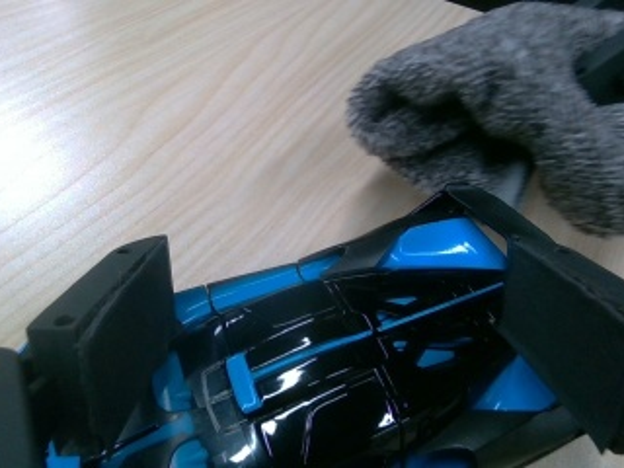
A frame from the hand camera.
(1) Please report the distance between the lens and the point at (92, 305).
Solution: 64mm
(2) Tell me how far into the scene the point at (69, 312) sits, measured from the camera.
Solution: 62mm
(3) i need the depth for the point at (357, 186)
Solution: 172mm
(4) What distance is the point at (176, 63) from the camera at?
Solution: 217mm
(5) How much extra depth does the point at (353, 117) have over the point at (106, 346)?
Solution: 85mm
